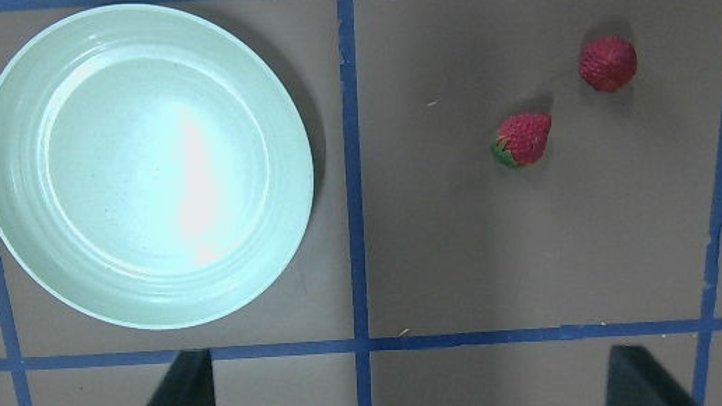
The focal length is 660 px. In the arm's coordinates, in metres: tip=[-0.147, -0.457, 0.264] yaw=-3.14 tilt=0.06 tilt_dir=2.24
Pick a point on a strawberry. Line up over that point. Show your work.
Strawberry: pixel (521, 144)
Spot straight below the gripper: (374, 157)
Error right in the picture ≈ 0.087 m
Error up in the picture ≈ 0.012 m
Picture right, in the arm's axes = (cos(yaw), sin(yaw)) = (cos(-3.14), sin(-3.14)) = (-1.000, -0.002)
Picture up, in the arm's axes = (-sin(yaw), cos(yaw)) = (0.002, -1.000)
Move = error right × picture right + error up × picture up = 0.087 × (-1.000, -0.002) + 0.012 × (0.002, -1.000) = (-0.087, -0.012) m
Goal = tip + move = (-0.147, -0.457) + (-0.087, -0.012) = (-0.234, -0.469) m
Length of the move = √((-0.087)² + (-0.012)²) = 0.088 m
Lined up before moving (within 0.02 m)? 0.088 ≥ 0.02, so no
